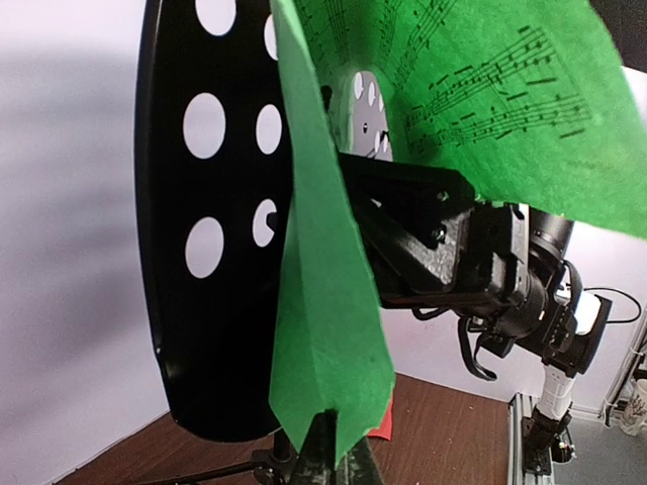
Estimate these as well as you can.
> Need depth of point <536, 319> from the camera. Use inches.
8.9 in
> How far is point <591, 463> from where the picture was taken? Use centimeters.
52.4 cm
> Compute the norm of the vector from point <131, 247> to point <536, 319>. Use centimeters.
57.7 cm
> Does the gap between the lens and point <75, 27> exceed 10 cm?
yes
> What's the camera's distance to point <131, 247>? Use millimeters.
510 mm
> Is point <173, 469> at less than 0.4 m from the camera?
no
